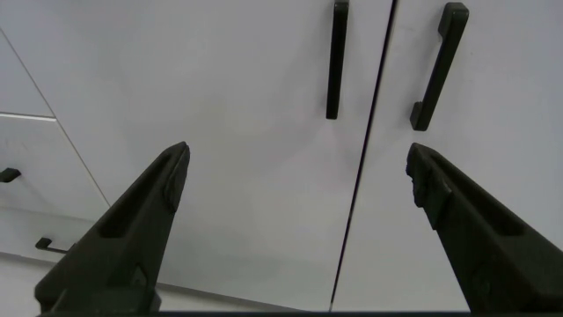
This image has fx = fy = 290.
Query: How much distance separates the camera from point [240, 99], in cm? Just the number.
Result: 30.6
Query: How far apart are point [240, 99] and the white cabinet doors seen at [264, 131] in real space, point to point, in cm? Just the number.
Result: 4.4
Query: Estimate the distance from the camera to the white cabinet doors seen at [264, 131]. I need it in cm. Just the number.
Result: 32.3
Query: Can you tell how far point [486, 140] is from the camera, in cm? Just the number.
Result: 26.4
